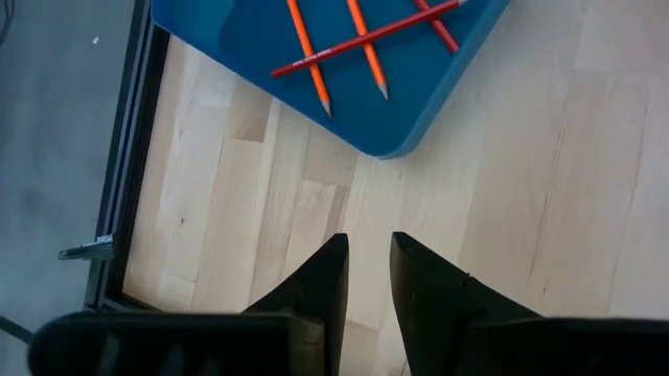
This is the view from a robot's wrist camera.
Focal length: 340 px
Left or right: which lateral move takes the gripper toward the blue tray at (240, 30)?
Left.

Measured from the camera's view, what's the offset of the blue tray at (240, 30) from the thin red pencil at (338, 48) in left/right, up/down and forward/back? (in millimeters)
Left by 96 millimeters, up by 39 millimeters and forward by 49 millimeters.

